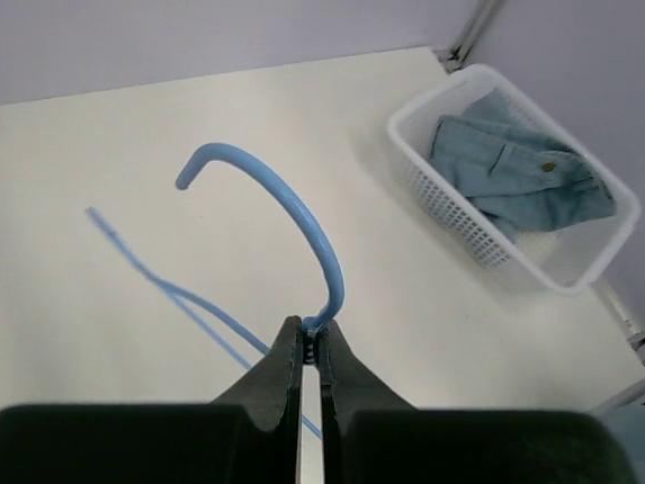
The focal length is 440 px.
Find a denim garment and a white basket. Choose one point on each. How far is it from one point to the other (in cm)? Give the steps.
Denim garment: pixel (523, 177), depth ~ 64.5 cm
White basket: pixel (565, 259), depth ~ 65.5 cm
Difference across the image ~ 13.9 cm
Depth difference = 65.5 - 64.5 = 1.0 cm
Total distance = sqrt(difference across the image**2 + depth difference**2) = sqrt(13.9**2 + 1.0**2) = 13.9 cm
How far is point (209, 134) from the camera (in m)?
0.661
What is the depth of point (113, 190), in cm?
58.8
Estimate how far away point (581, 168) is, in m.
0.639
